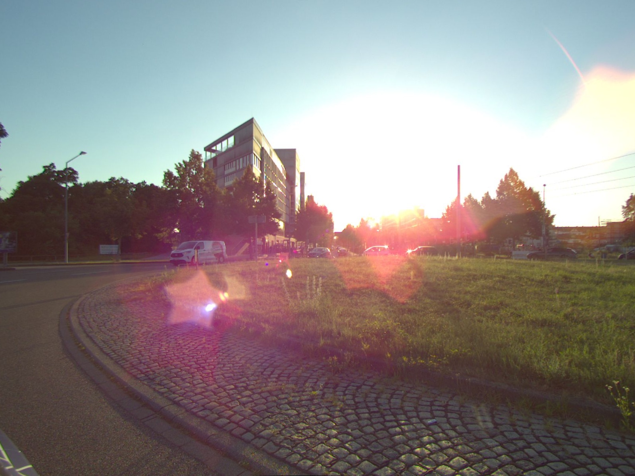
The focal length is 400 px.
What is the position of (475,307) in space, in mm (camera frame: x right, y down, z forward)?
(2849, 1221, 7258)

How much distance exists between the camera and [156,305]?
29.7ft

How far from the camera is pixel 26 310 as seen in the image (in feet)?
29.4

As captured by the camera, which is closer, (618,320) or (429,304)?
(618,320)

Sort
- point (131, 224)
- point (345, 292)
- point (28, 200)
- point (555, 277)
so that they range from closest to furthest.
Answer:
point (345, 292), point (555, 277), point (131, 224), point (28, 200)

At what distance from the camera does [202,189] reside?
157 feet

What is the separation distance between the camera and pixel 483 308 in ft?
23.7

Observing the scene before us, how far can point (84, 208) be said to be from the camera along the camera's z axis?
72967mm

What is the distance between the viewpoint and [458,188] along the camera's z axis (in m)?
37.0

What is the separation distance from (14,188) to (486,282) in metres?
71.0

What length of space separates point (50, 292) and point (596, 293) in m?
15.3

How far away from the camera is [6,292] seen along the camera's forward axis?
12.9m

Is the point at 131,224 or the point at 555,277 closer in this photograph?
the point at 555,277

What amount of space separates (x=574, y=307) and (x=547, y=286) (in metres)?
3.46

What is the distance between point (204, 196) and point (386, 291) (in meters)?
42.9

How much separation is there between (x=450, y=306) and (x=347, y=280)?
5055mm

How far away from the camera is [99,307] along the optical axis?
29.1 ft

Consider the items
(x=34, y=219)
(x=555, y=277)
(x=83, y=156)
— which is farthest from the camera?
(x=34, y=219)

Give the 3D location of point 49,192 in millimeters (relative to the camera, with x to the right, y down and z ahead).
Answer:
(-41968, -6884, 60827)

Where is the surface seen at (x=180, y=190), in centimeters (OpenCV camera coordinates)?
(-1615, -547, 4625)

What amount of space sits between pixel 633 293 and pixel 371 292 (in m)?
5.46

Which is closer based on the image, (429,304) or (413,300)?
(429,304)

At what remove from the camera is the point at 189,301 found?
28.1ft
